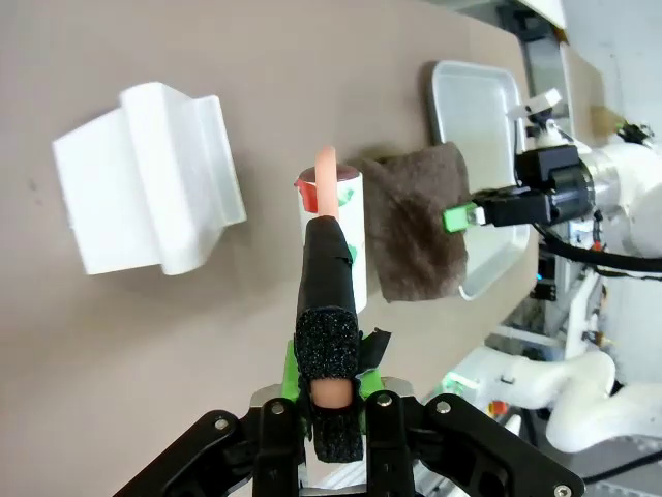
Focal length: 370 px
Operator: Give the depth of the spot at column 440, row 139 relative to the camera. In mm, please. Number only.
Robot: 467
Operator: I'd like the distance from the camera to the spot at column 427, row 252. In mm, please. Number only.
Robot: 377
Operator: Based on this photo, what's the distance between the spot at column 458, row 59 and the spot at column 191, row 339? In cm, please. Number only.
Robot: 55.9
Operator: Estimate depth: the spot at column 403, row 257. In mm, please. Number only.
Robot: 386
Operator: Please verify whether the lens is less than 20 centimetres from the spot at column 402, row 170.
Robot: No.
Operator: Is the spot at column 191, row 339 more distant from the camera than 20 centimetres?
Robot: Yes.
